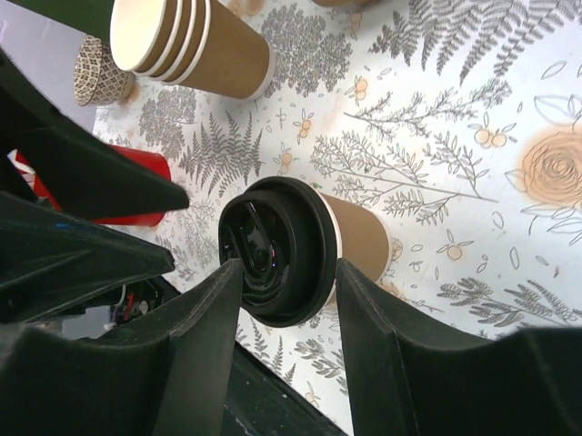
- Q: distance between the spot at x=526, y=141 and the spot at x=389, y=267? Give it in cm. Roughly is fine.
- 12 cm
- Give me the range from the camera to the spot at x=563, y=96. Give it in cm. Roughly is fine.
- 20 cm
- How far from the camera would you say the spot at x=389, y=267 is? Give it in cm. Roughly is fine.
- 27 cm
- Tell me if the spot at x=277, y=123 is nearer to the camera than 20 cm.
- no
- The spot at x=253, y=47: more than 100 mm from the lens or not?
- yes
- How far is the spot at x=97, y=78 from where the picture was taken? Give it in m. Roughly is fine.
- 0.54 m
